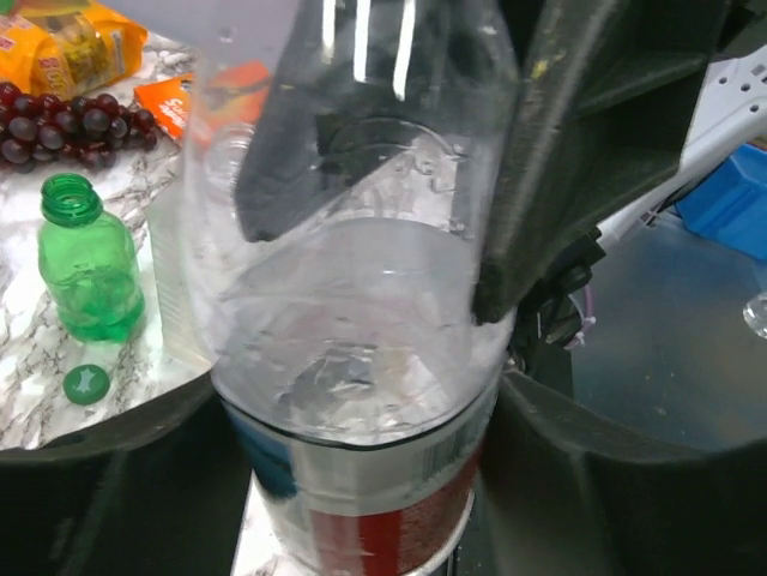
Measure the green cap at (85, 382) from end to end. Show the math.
Real size ~ 3.0 cm
Endpoints: (80, 366), (92, 402)
Size in pixels = sqrt((92 - 80)**2 + (402 - 366)**2) = 38 px
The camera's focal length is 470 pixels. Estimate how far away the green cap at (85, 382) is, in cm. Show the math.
Distance = focal length * real size / size in pixels = 470 * 3.0 / 38 = 37.1 cm
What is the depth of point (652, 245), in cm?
72.5
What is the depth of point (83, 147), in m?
0.454
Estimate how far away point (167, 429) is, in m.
0.081
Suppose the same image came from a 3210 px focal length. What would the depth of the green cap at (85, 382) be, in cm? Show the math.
Distance = focal length * real size / size in pixels = 3210 * 3.0 / 38 = 253.4 cm
